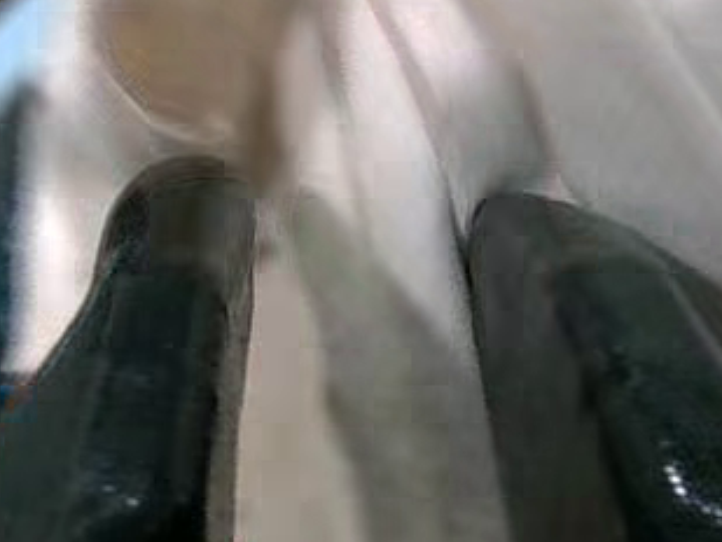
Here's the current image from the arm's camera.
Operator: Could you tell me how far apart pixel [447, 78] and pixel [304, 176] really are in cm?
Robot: 2.1
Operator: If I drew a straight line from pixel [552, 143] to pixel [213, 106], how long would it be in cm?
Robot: 4.2
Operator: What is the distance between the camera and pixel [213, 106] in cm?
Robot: 11.5
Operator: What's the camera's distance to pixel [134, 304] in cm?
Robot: 6.9
